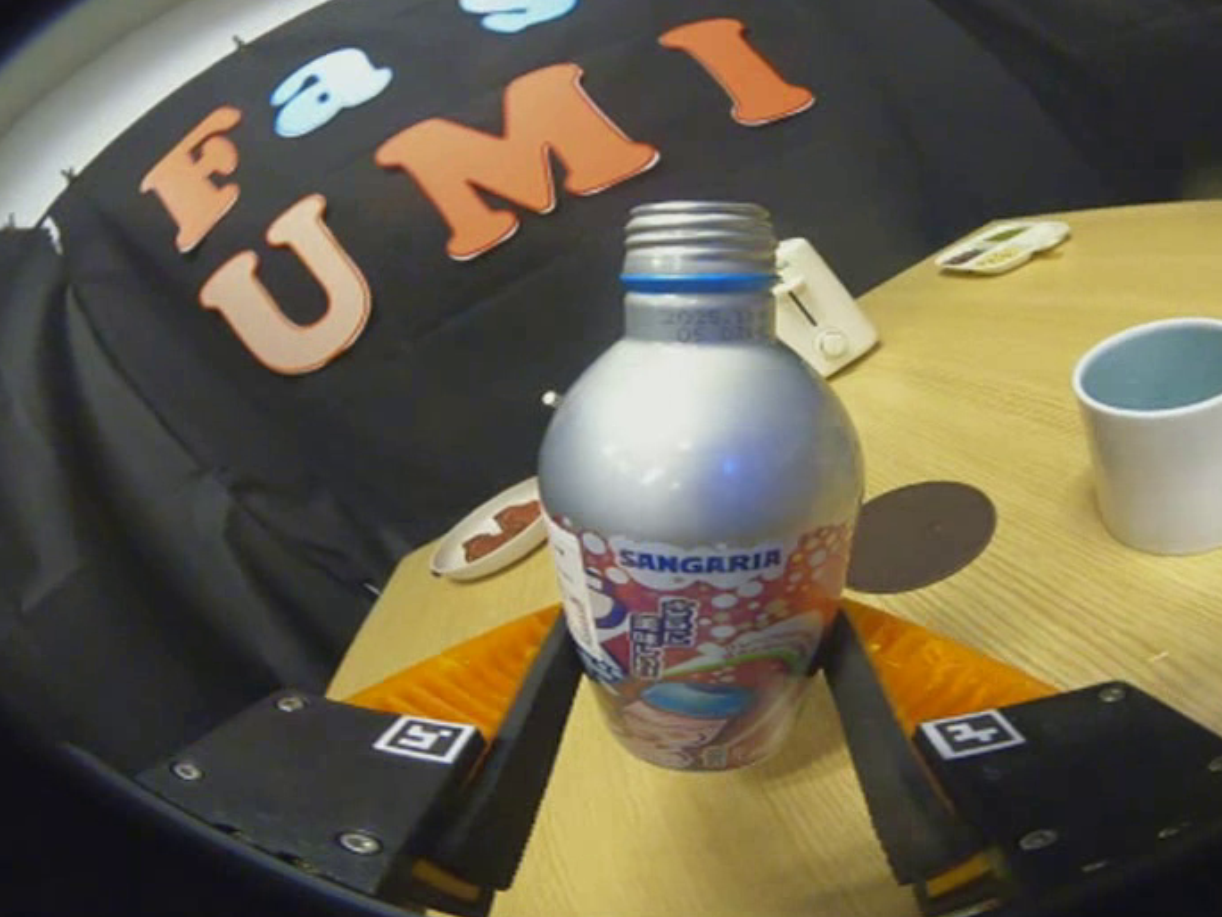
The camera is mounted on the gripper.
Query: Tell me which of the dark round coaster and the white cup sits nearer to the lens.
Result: The white cup
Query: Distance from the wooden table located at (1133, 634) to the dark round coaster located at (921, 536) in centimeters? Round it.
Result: 13 centimetres
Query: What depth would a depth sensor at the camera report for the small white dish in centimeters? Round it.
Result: 66 centimetres
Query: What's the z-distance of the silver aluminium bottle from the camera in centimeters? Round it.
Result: 9 centimetres
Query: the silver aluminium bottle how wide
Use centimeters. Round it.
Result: 6 centimetres
